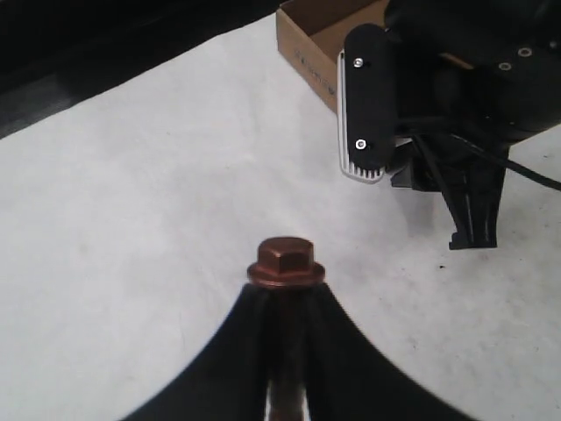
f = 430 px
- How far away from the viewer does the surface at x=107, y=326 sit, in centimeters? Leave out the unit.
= 32.4
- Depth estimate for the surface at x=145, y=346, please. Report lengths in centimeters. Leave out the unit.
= 31.4
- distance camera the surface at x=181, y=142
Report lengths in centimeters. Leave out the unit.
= 39.5
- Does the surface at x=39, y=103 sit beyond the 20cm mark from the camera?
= yes
